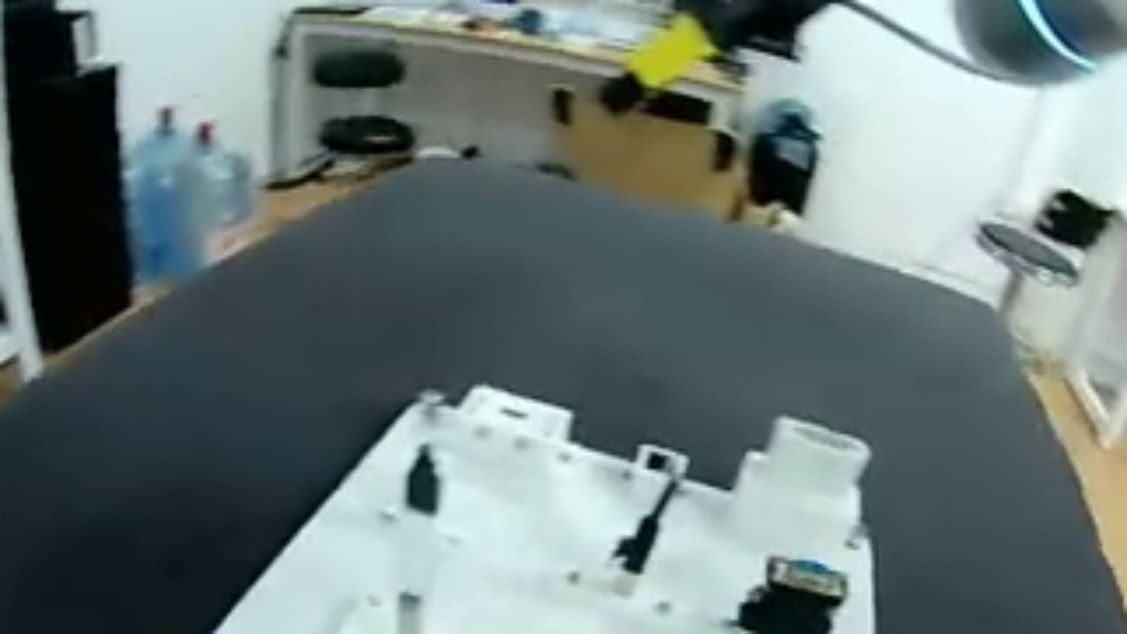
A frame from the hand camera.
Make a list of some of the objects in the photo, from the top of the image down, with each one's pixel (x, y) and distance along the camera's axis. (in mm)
white desk: [299, 110]; 2673 mm
cardboard box: [663, 155]; 1606 mm
black stool: [1027, 257]; 1703 mm
black connector plug: [425, 478]; 302 mm

